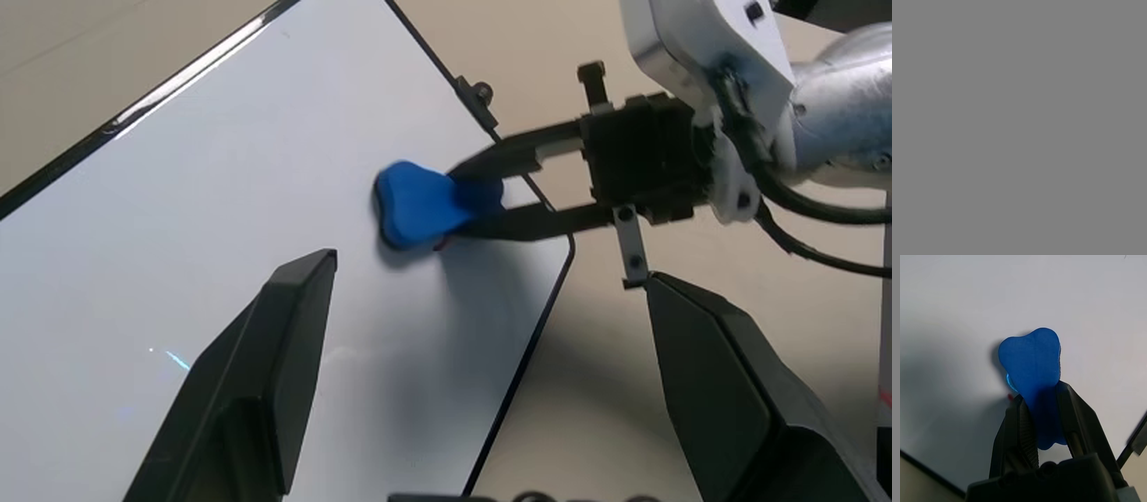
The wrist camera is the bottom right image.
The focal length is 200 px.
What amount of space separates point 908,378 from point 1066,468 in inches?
6.23

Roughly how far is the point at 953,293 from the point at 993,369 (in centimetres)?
6.8

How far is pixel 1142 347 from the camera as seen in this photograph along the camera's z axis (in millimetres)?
146

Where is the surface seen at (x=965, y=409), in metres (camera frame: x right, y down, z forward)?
(-0.048, 0.025, 0.169)

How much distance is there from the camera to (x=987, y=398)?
165 millimetres

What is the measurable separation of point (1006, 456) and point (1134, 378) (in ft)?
0.38

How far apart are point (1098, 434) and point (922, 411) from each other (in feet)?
0.48

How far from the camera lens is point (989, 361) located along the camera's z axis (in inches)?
6.39

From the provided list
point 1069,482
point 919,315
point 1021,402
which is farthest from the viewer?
point 919,315

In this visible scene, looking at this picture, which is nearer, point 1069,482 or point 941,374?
point 1069,482

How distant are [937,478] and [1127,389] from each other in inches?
6.87

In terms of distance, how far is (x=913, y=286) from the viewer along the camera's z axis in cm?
16.8

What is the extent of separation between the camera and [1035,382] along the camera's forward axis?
0.423 ft

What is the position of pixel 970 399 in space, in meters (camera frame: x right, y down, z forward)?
(-0.043, 0.017, 0.167)

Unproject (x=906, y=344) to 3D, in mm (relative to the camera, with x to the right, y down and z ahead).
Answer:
(-97, -28, 172)

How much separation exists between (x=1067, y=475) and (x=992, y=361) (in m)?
0.12

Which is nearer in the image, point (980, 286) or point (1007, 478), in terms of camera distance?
point (1007, 478)

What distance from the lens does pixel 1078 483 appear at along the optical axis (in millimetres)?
59

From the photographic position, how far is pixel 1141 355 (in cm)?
14.7

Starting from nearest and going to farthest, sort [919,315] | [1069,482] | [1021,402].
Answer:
1. [1069,482]
2. [1021,402]
3. [919,315]

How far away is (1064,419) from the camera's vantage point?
0.295ft

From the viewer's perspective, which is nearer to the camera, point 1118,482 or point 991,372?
point 1118,482

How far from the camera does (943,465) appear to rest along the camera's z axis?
0.18 m
